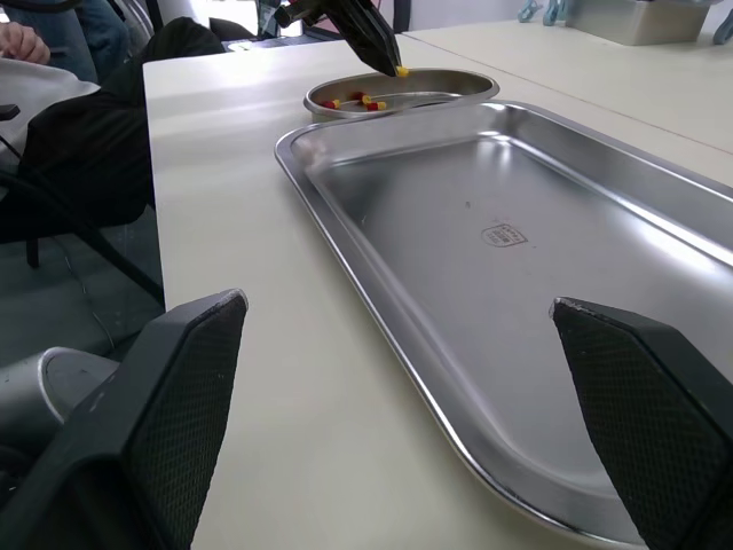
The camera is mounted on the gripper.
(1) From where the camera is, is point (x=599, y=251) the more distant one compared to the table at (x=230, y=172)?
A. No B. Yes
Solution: A
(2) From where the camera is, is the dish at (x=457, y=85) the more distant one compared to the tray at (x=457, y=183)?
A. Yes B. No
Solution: A
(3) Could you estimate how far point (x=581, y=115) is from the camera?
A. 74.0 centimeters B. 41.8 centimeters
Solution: B
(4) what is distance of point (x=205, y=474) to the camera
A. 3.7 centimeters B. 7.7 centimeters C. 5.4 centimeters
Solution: B
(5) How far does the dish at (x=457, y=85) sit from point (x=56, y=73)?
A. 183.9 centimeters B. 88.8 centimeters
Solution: B
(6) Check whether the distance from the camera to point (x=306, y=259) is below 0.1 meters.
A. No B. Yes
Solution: A
